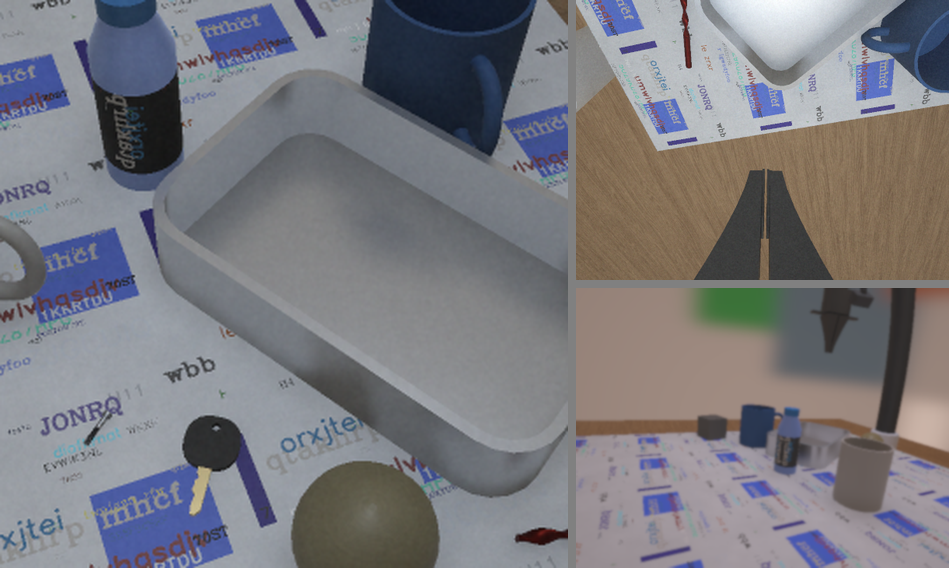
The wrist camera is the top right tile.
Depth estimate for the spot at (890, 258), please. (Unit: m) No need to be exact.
Approx. 2.33 m.
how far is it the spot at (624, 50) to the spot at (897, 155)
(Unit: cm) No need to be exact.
Approx. 165 cm.
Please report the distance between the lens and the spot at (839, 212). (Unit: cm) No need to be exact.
Approx. 198 cm.
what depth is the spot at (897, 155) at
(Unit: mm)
Approx. 1658 mm.
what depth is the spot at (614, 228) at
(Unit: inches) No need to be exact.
Approx. 83 in.
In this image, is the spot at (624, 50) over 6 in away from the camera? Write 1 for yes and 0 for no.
1
